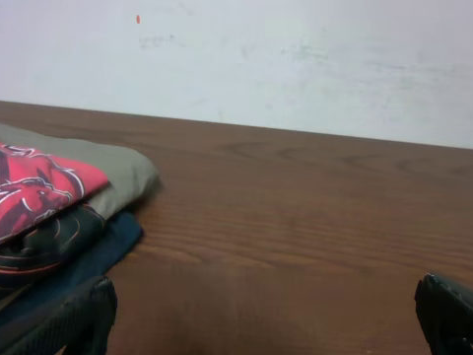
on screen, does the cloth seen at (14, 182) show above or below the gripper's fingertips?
above
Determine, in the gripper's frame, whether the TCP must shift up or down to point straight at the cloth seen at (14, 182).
down
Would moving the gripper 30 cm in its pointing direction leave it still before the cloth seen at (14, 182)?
no
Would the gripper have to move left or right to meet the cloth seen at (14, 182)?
left
